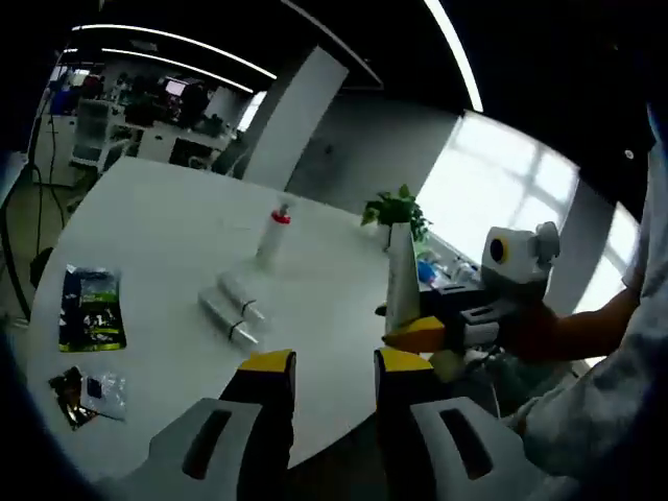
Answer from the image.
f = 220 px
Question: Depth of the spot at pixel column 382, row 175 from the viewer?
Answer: 2.845 metres

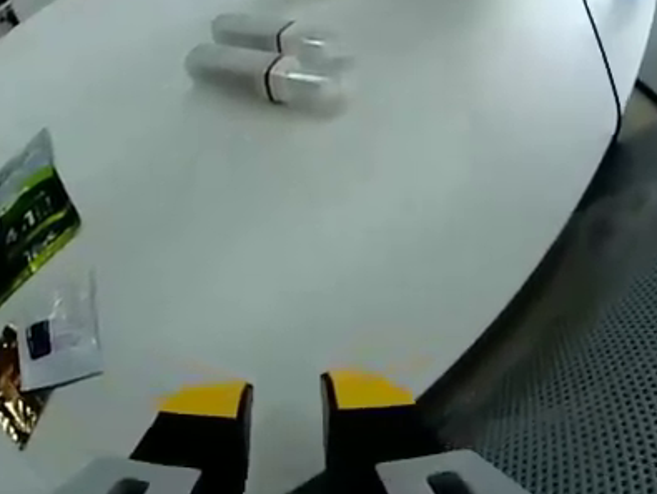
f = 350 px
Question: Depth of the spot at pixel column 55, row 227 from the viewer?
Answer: 0.188 metres

